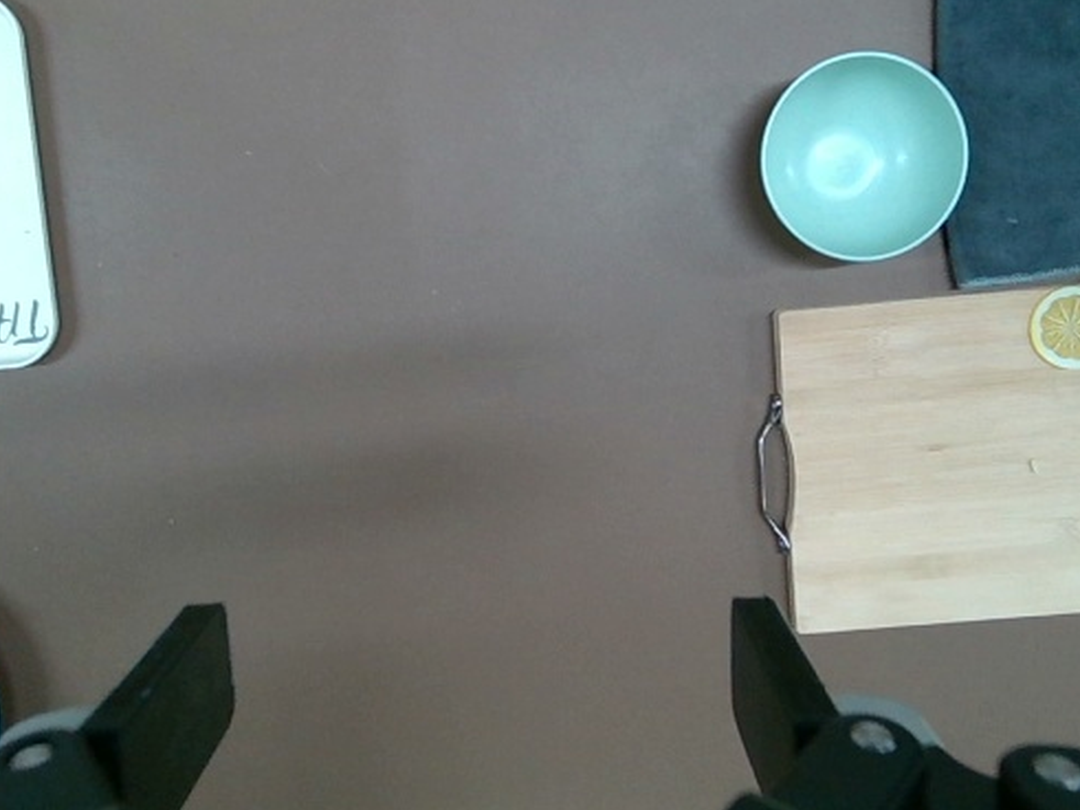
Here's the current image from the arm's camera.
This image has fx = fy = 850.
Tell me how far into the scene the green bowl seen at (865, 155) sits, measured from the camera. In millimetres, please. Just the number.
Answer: 582
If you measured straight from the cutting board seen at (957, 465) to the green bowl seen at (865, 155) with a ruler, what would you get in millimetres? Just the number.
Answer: 230
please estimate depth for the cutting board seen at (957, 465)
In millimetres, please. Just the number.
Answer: 601
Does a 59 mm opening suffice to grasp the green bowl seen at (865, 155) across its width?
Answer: no
